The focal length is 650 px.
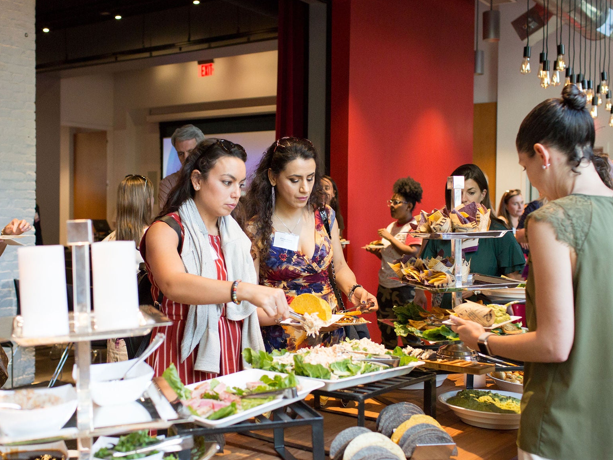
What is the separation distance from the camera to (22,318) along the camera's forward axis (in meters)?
1.09

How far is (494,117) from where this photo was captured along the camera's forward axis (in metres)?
10.1

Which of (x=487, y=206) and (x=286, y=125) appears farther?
(x=286, y=125)

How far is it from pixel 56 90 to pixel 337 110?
252 inches

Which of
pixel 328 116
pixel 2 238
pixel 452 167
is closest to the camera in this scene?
pixel 2 238

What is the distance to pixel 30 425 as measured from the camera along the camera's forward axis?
1.07 metres

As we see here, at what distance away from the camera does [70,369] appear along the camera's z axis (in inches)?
237

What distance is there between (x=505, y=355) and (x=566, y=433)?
0.22 meters

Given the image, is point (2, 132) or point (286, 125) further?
point (286, 125)

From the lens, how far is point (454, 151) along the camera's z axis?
7690mm

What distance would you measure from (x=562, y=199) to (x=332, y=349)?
2.79 feet

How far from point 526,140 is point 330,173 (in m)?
4.45

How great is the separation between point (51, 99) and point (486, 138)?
696cm

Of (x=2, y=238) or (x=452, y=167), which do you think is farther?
(x=452, y=167)

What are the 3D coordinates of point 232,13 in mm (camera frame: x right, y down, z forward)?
(-876, -2559, 7710)

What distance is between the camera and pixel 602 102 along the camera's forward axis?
33.8ft

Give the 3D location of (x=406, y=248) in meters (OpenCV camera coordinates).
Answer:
(0.74, 0.13, 4.87)

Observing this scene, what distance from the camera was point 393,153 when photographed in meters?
6.55

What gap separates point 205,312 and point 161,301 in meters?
0.19

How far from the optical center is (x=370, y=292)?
6.38m

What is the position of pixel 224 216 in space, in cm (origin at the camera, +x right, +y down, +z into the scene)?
(-28, -4, 219)

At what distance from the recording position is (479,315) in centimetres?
219

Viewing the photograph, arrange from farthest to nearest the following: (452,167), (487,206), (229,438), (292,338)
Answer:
(452,167) → (487,206) → (292,338) → (229,438)
